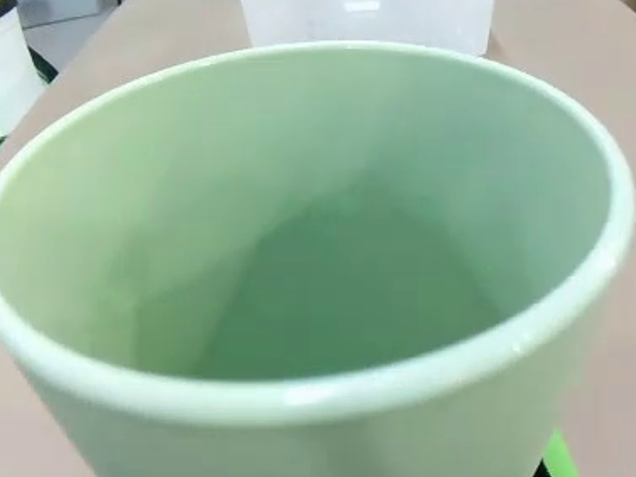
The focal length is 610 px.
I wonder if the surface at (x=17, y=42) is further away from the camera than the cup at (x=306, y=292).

yes

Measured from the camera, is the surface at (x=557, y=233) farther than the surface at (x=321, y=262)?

no

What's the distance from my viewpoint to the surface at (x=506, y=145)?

99mm

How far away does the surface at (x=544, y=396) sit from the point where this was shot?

62mm

